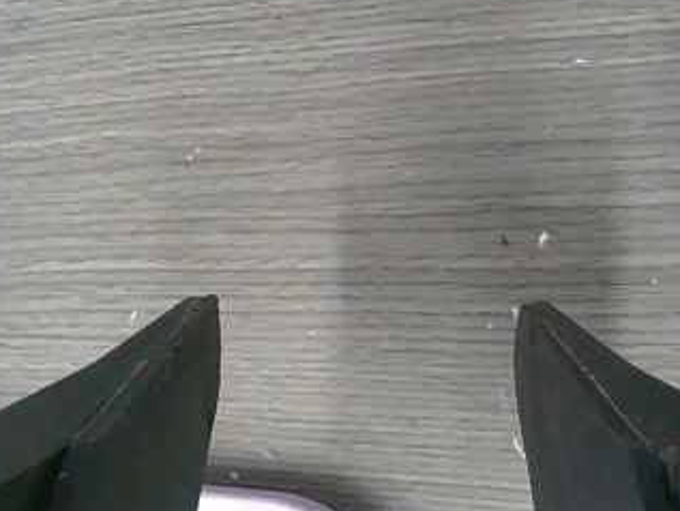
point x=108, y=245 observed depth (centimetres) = 23.6
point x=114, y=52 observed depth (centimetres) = 23.0
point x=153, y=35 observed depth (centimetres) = 22.6
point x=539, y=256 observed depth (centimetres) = 19.5
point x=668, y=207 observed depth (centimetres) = 18.4
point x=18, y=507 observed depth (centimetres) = 7.0
